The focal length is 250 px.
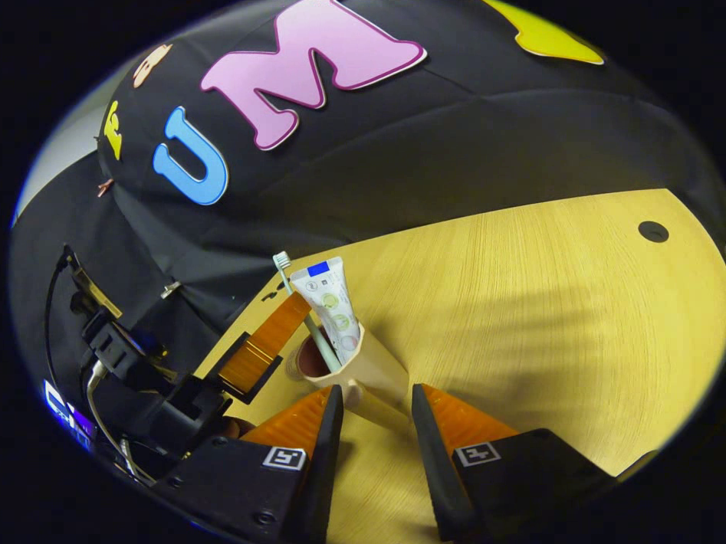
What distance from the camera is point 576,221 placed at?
24.1 cm

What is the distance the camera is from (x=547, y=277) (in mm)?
216

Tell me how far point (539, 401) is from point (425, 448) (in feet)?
0.407

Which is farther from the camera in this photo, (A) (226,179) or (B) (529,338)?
(A) (226,179)

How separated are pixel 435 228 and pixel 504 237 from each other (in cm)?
16.2

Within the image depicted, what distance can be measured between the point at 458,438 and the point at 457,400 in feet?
0.118

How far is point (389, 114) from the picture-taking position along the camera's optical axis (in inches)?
11.76

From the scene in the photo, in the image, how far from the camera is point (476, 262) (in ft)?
1.030

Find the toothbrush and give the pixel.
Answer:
[284,264]

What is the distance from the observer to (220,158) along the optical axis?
0.456m

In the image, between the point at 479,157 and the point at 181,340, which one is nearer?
the point at 479,157

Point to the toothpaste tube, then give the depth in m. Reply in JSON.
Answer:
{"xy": [332, 305], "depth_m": 0.180}

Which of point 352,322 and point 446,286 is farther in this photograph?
point 446,286

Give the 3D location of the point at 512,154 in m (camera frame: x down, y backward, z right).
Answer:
(-0.205, -0.283, 0.224)

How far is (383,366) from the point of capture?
0.193 m

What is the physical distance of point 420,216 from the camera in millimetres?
463

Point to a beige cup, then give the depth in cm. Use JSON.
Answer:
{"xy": [378, 370], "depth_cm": 18.6}

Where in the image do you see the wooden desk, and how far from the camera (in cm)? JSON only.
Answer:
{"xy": [531, 301], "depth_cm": 20.9}

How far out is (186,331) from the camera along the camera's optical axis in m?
0.892

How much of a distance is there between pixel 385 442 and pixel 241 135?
0.604 m

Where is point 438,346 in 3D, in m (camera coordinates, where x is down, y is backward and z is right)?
(0.089, -0.238, 0.079)
